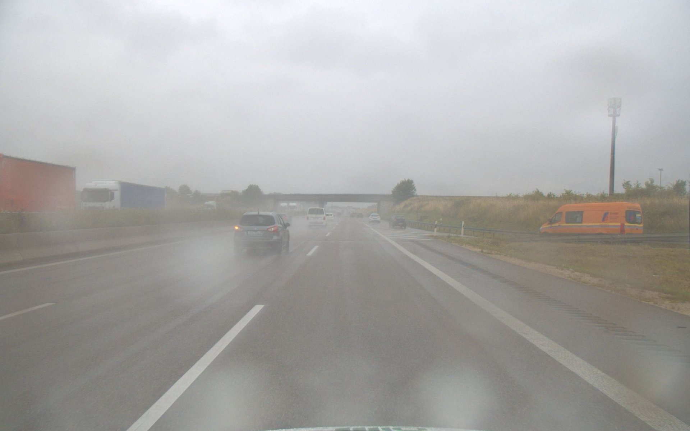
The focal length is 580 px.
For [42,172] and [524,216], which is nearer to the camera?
[42,172]

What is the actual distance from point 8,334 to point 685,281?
15.4 metres

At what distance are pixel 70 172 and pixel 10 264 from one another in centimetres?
2081

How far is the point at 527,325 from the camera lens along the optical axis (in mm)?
8143

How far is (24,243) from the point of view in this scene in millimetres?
17655

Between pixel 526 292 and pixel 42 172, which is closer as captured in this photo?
pixel 526 292

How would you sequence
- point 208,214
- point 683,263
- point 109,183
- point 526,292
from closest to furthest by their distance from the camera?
point 526,292, point 683,263, point 208,214, point 109,183

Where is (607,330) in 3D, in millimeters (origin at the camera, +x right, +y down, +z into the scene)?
(3458, 1518, 7811)

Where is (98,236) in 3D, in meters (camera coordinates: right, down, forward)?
(-9.91, 0.93, 22.82)

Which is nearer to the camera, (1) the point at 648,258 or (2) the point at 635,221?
(1) the point at 648,258

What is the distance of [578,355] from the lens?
20.9 ft

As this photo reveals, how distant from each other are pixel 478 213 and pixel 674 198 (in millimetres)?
24791

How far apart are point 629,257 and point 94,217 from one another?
68.7 feet

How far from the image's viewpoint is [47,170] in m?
32.8

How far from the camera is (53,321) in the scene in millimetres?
7549

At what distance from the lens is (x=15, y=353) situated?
6191 mm

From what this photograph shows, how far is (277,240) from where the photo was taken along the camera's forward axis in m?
18.8

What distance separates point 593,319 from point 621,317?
500mm

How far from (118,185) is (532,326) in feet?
170

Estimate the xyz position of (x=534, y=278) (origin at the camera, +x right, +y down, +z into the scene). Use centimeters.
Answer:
(442, 153, 1398)

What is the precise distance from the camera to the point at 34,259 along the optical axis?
17.7m

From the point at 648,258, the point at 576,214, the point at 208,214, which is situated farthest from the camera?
the point at 208,214

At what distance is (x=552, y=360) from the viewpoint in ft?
20.3
